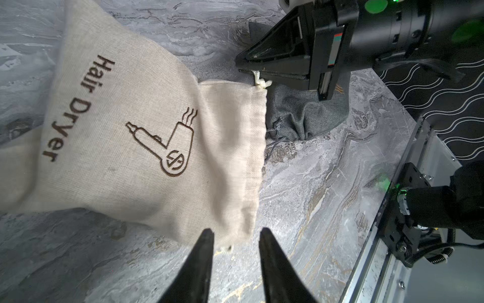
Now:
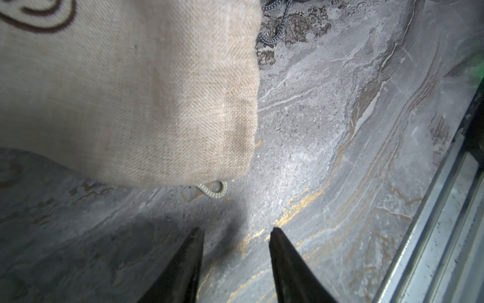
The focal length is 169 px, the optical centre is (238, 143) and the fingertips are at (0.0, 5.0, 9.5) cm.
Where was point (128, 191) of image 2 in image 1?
[179, 247]
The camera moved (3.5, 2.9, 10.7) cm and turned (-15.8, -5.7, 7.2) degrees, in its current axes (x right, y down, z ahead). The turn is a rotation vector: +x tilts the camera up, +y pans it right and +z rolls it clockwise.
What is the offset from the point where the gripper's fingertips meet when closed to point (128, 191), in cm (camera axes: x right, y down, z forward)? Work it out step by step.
Match in image 1: (179, 247)
Lens distortion: small
Corrected for the turn = (179, 247) rotated by (15.8, 5.7, -7.2) degrees = (212, 194)
Disparity in x = 212 − 128 = 84 px
Pixels from centre = 212 − 238 = -26 px
Depth = (focal length × move right − pixels from centre × move ahead) ÷ disparity = (169 × 3.5 − (-26) × 10.7) ÷ 84 = (591.5 − (-278.2)) ÷ 84 = 869.7 ÷ 84 = 10.4 cm
Right of the camera ≈ -6.7 cm
Down from the camera ≈ 2.8 cm
Offset = (right, down, depth) − fingertips = (-6.7, 2.8, 10.4) − (0.0, 5.0, 9.5) = (-6.7, -2.2, 0.9) cm
Between the fingers? no
